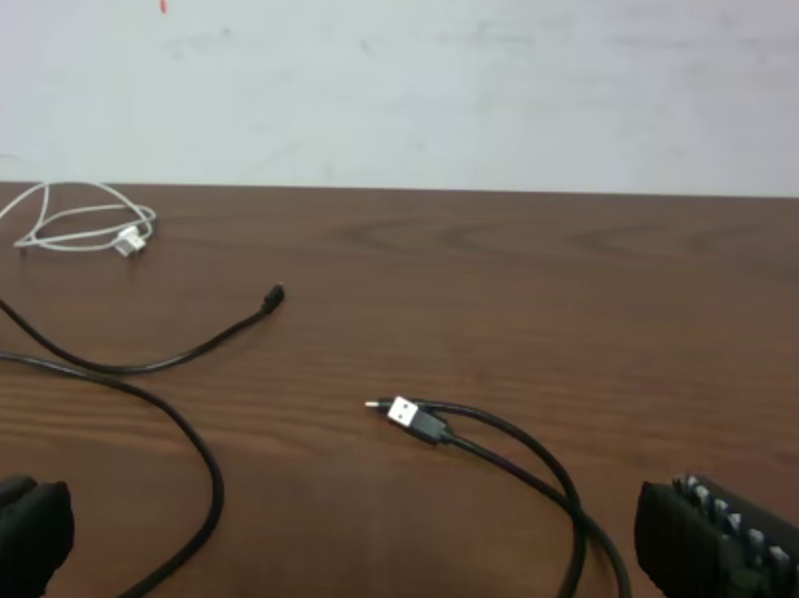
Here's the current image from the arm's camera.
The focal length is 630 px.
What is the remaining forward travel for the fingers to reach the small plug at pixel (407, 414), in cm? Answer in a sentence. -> The small plug at pixel (407, 414) lies ahead of the gripper tips, along the gripper axis, by 19.7 cm.
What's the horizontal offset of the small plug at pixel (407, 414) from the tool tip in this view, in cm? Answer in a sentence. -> The horizontal offset in the image from the tool tip to the small plug at pixel (407, 414) is 2.5 cm to the right.
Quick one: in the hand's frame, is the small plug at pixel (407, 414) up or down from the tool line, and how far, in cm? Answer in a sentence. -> In the gripper frame, the vertical correction needed to align with the small plug at pixel (407, 414) is 13.1 cm down.
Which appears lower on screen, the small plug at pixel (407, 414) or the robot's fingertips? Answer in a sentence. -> In the picture, the robot's fingertips appear lower than the small plug at pixel (407, 414).
